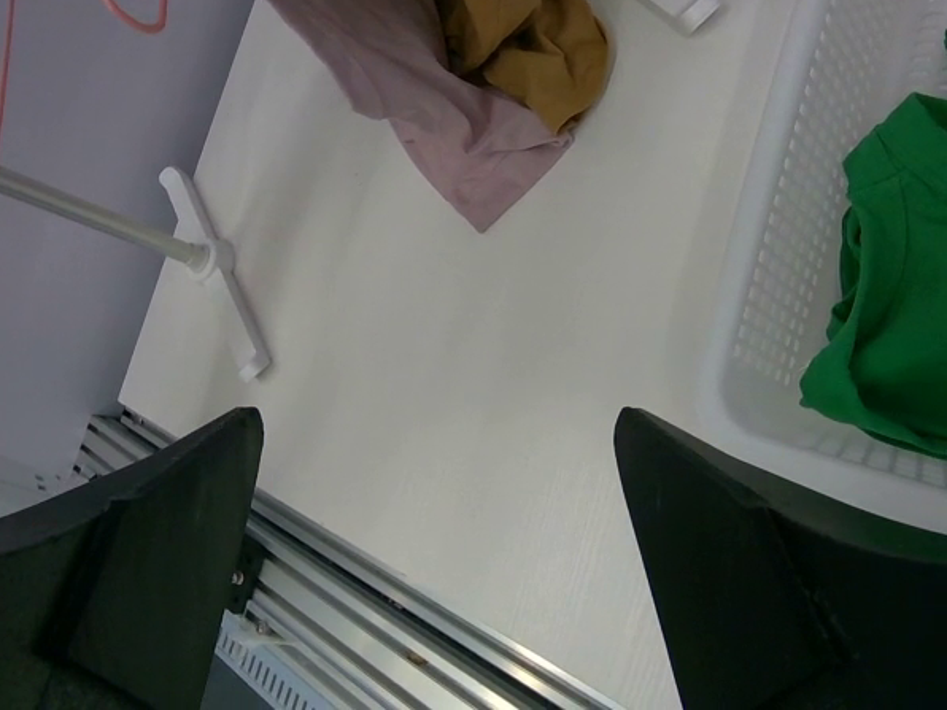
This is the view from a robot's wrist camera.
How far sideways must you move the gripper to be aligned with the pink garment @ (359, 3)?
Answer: 5.7 centimetres to the left
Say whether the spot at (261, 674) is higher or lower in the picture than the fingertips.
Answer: lower
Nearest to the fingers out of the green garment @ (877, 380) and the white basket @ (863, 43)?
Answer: the green garment
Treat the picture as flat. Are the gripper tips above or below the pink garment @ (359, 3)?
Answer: below
